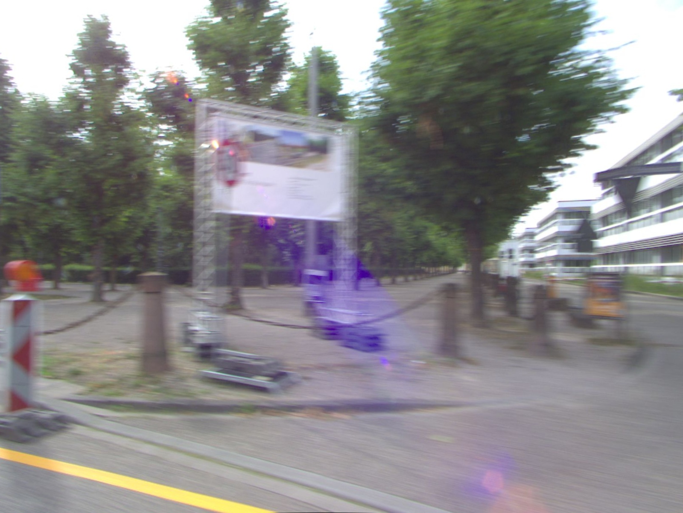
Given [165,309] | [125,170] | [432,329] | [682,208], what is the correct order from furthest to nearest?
[682,208] → [125,170] → [432,329] → [165,309]

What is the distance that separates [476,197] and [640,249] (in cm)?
3288

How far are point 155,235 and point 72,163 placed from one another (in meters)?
22.0

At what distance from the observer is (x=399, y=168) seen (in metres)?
9.70

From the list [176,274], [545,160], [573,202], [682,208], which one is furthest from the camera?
[573,202]

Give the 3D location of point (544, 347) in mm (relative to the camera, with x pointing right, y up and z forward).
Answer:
(3333, -1449, 7071)

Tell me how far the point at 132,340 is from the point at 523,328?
8.44m

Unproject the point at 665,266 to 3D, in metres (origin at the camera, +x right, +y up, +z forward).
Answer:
(22.42, -0.68, 30.30)

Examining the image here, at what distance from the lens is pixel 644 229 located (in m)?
34.1

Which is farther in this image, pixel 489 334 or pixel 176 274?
pixel 176 274

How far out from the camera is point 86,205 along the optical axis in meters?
15.0

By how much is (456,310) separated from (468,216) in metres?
3.06

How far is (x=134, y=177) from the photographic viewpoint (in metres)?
15.2

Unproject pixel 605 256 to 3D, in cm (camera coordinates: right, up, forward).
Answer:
(2833, 2, 4658)

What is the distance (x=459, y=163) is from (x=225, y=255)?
3268 centimetres

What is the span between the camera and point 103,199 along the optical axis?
50.9ft

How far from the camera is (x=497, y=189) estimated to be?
8587 millimetres

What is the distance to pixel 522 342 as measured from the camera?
8264 millimetres

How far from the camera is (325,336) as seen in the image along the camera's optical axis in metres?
7.93

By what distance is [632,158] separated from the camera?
3655 cm

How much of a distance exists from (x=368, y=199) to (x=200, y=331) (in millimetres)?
5006

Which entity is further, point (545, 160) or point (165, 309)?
point (545, 160)

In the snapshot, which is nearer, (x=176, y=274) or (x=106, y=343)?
(x=106, y=343)
